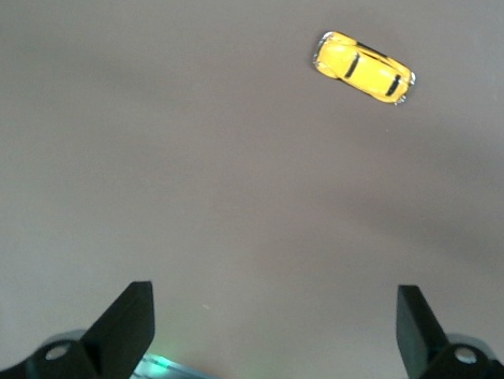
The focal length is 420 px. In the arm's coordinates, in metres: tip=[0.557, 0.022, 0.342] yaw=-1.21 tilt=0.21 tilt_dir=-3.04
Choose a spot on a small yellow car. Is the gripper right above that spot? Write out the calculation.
Small yellow car: pixel (364, 69)
Going straight down, the gripper lands at: (309, 101)
Error right in the picture ~ 0.059 m
Error up in the picture ~ 0.043 m
Picture right, in the arm's axes = (cos(yaw), sin(yaw)) = (cos(-1.21), sin(-1.21)) = (0.353, -0.936)
Picture up, in the arm's axes = (-sin(yaw), cos(yaw)) = (0.936, 0.353)
Move = error right * picture right + error up * picture up = 0.059 * (0.353, -0.936) + 0.043 * (0.936, 0.353) = (0.061, -0.040) m
Target = tip + move = (0.557, 0.022) + (0.061, -0.040) = (0.618, -0.018) m
Distance to move = sqrt(0.061**2 + (-0.040)**2) = 0.073 m
Lined up (within 0.02 m)? 0.073 >= 0.02, so no
